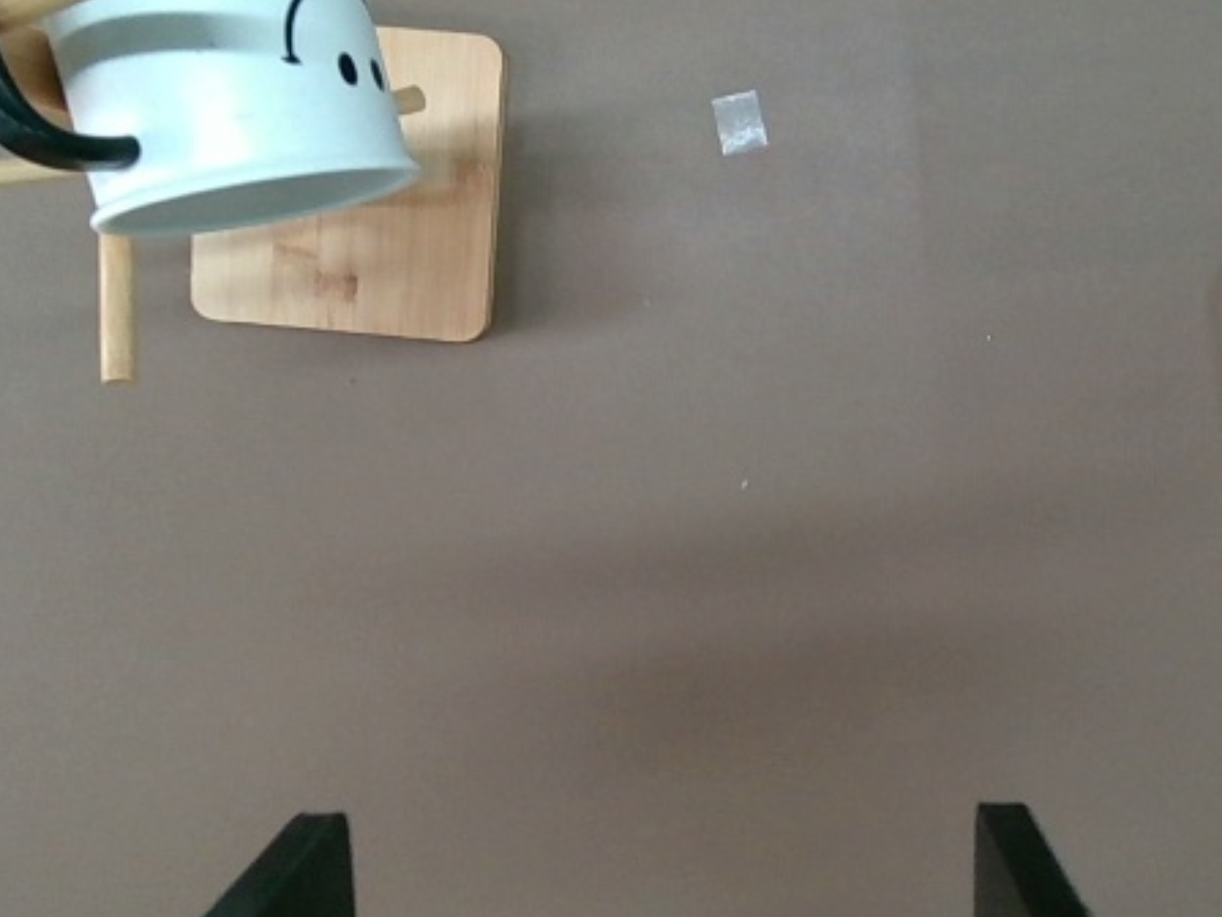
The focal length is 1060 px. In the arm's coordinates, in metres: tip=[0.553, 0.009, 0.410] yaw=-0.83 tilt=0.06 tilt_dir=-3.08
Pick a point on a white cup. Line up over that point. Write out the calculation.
White cup: pixel (222, 77)
Spot straight below the gripper: (747, 443)
Offset right in the picture: about -0.129 m
Offset up in the picture: about 0.142 m
Picture right, in the arm's axes = (cos(yaw), sin(yaw)) = (cos(-0.83), sin(-0.83)) = (0.675, -0.738)
Picture up, in the arm's axes = (-sin(yaw), cos(yaw)) = (0.738, 0.675)
Move = offset right * picture right + offset up * picture up = -0.129 * (0.675, -0.738) + 0.142 * (0.738, 0.675) = (0.018, 0.191) m
Goal = tip + move = (0.553, 0.009) + (0.018, 0.191) = (0.571, 0.200) m
Length of the move = sqrt(0.018^2 + 0.191^2) = 0.192 m
Lined up before the move (within 0.02 m)? 0.192 >= 0.02, so no
